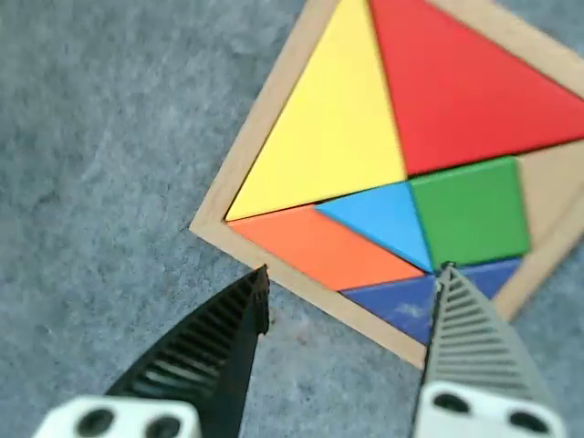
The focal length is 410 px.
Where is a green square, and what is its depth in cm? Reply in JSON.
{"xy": [469, 205], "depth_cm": 14.0}
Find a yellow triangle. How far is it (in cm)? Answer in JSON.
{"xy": [331, 146], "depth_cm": 14.1}
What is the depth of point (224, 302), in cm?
11.1
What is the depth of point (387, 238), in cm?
14.7
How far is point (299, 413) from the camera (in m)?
0.182
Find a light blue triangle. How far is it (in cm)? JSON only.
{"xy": [380, 213], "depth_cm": 14.5}
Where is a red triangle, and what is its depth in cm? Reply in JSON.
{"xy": [471, 102], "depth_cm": 13.1}
